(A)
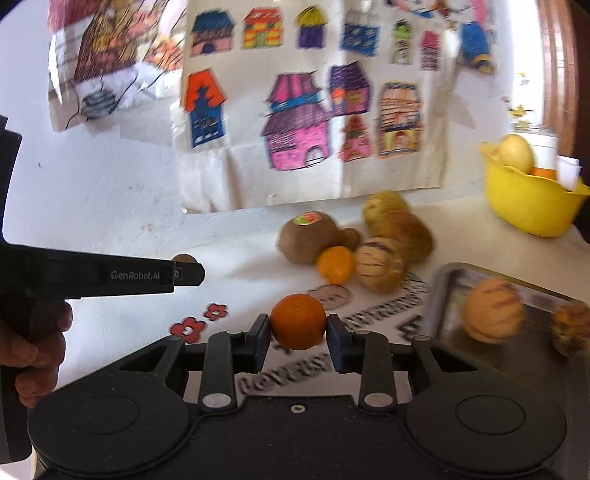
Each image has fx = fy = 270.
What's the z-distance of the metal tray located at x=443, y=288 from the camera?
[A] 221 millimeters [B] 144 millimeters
[A] 221 millimeters
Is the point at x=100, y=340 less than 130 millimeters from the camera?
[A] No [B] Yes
[A] No
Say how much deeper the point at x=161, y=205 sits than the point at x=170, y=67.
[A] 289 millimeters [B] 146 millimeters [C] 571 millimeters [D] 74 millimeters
[D] 74 millimeters
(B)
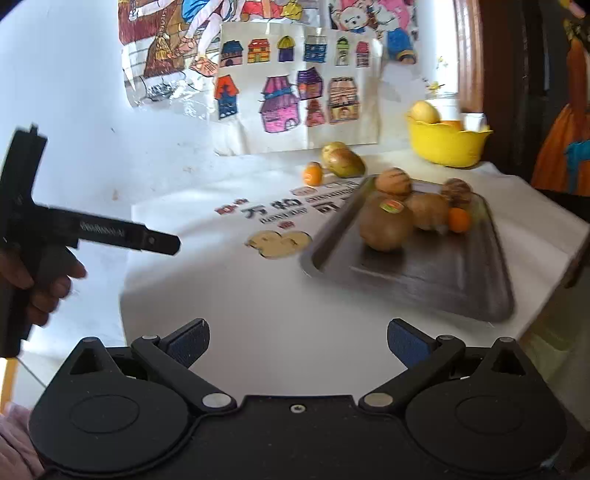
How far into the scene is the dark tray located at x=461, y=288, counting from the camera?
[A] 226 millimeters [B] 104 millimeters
[A] 226 millimeters
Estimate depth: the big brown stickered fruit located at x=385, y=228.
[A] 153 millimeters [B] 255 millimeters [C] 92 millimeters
[B] 255 millimeters
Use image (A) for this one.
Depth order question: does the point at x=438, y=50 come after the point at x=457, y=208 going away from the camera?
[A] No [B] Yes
[A] No
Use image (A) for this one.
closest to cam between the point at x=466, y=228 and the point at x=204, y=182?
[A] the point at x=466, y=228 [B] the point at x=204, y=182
[B] the point at x=204, y=182
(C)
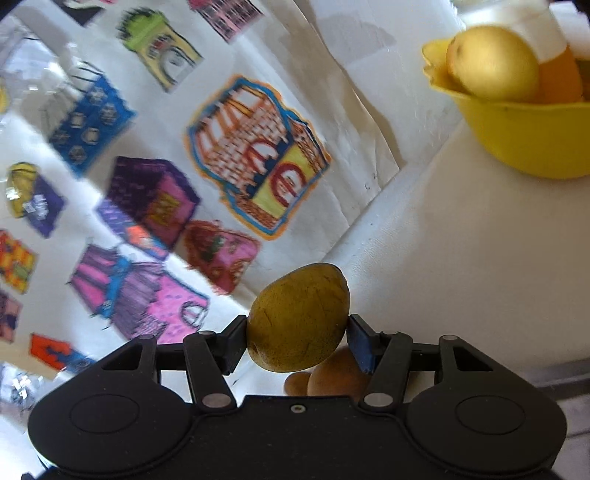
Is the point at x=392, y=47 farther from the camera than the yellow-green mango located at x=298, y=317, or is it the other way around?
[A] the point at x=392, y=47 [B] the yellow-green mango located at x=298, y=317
[A] the point at x=392, y=47
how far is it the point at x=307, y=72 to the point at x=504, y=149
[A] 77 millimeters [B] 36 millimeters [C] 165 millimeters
[C] 165 millimeters
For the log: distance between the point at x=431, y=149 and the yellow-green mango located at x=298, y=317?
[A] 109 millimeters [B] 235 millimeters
[B] 235 millimeters
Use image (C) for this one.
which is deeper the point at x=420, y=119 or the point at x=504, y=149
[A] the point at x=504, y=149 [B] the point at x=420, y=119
[B] the point at x=420, y=119
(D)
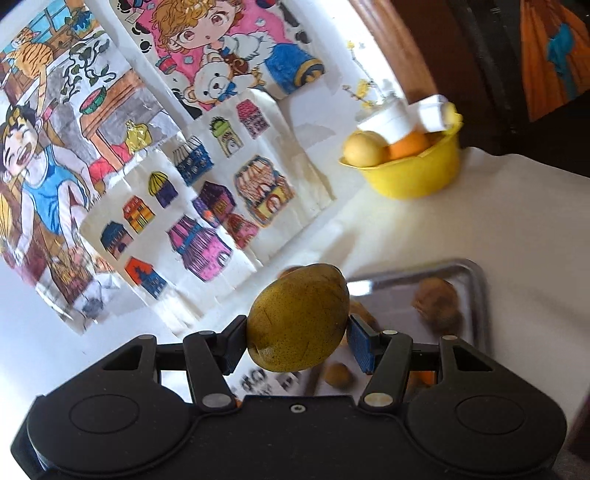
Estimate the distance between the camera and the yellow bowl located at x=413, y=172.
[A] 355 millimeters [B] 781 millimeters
[A] 355 millimeters
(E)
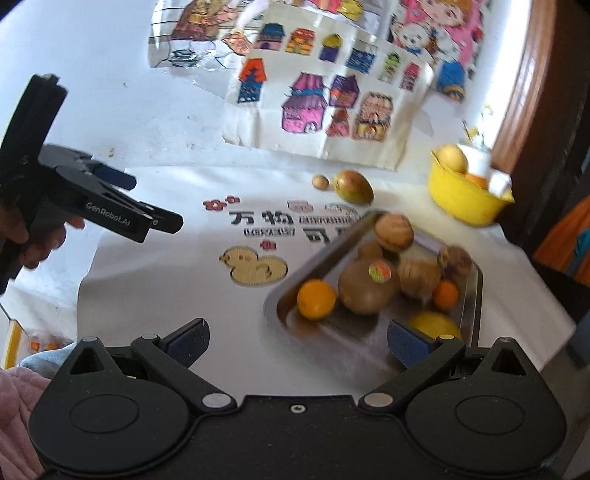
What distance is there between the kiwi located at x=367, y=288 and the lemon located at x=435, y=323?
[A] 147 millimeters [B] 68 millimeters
[B] 68 millimeters
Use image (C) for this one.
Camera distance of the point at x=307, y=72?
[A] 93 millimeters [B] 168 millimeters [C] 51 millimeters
[B] 168 millimeters
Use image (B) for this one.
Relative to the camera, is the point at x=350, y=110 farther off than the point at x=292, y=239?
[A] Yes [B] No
[A] Yes
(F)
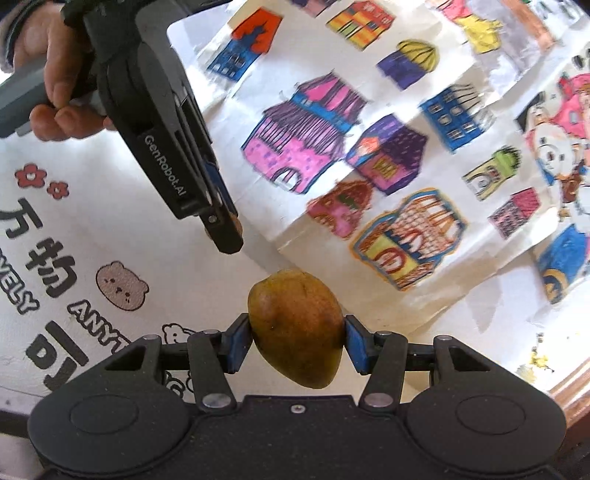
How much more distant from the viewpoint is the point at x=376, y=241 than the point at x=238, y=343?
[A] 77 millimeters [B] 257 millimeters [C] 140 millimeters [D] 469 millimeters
[C] 140 millimeters
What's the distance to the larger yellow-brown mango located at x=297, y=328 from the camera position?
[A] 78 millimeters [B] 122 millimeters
[B] 122 millimeters
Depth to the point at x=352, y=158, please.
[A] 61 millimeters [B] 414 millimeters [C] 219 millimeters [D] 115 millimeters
[C] 219 millimeters
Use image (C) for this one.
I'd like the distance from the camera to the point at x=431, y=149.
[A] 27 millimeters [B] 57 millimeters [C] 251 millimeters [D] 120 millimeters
[C] 251 millimeters
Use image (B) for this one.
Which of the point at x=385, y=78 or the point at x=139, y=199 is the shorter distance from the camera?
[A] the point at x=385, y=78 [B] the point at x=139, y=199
[B] the point at x=139, y=199
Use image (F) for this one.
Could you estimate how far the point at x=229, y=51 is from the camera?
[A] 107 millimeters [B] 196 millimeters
[B] 196 millimeters
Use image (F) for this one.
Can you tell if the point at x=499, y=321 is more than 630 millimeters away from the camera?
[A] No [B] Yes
[A] No
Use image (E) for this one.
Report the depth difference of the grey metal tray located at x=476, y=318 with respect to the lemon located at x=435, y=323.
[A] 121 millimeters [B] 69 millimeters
[B] 69 millimeters
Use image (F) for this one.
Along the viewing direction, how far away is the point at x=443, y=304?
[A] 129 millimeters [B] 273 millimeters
[B] 273 millimeters
